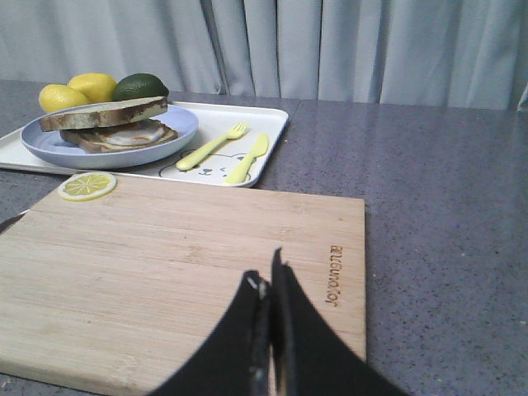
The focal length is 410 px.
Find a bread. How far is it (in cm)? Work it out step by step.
Position in the image: (112, 113)
Edges: (39, 123), (166, 107)
Size in the image = √((166 − 39)² + (123 − 107)²) = 128 px
Physical size ≈ 16.4 cm
Distance from the camera = focal length × physical size ÷ size in the image = 410 × 16.4 ÷ 128 = 52.5 cm
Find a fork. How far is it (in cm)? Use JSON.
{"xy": [239, 128], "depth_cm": 61.2}
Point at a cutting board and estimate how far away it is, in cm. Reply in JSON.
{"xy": [118, 280], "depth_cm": 32.1}
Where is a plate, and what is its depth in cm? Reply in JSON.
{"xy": [37, 139], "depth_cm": 53.5}
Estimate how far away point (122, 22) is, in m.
0.77
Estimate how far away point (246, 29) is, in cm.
72.6
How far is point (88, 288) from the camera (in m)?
0.31
